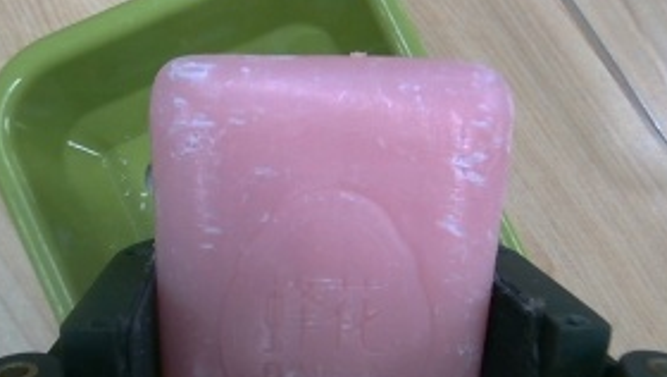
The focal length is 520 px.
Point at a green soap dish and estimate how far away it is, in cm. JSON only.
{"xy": [63, 120], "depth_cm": 11.7}
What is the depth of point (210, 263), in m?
0.073
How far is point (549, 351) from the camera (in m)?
0.070
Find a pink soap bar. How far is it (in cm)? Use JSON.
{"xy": [329, 158], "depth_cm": 6.8}
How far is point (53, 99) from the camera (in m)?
0.113
